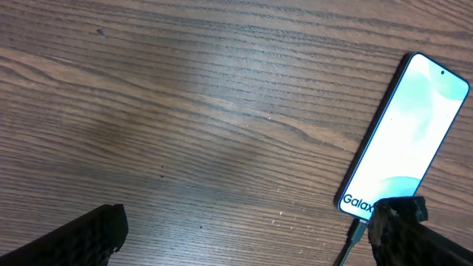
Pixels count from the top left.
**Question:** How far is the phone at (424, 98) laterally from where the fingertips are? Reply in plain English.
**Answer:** Taken left-right from the claw, the phone is located 17.1 centimeters right.

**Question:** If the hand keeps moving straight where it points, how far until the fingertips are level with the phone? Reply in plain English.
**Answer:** Ignoring sideways offset, the phone is ahead of the fingertips along the tool axis by 13.8 centimeters.

